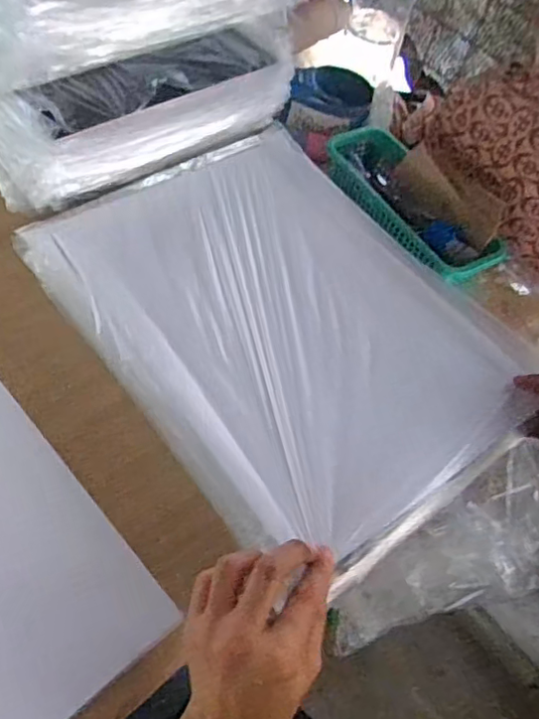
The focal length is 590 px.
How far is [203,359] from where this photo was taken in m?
0.466

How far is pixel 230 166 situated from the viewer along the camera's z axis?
609 millimetres

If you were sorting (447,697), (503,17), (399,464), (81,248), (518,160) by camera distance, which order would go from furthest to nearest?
(447,697) > (503,17) > (518,160) > (81,248) > (399,464)

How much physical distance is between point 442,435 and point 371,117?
460 millimetres

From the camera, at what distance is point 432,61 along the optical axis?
82.4 centimetres

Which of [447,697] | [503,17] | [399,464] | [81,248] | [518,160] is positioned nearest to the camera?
[399,464]

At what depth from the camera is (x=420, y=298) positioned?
524 millimetres

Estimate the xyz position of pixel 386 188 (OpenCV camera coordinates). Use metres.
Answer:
(0.129, -0.189, 0.668)

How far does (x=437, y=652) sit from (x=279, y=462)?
677 millimetres

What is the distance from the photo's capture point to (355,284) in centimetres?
52.5

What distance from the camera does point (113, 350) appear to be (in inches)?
18.12

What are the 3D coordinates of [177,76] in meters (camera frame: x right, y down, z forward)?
(-0.088, -0.265, 0.559)

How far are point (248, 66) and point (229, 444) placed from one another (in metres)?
0.402

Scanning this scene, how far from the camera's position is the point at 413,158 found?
25.49 inches

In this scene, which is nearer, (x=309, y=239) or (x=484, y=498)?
(x=309, y=239)

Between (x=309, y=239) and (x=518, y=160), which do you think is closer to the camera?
(x=309, y=239)

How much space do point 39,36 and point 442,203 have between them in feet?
1.317

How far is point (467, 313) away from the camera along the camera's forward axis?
0.515 meters

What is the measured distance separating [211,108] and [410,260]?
254 millimetres

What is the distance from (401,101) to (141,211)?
385mm

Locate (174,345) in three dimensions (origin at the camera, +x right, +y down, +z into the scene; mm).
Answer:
(-77, -11, 468)

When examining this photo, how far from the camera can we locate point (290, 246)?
551 millimetres

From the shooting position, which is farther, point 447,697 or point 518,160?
point 447,697
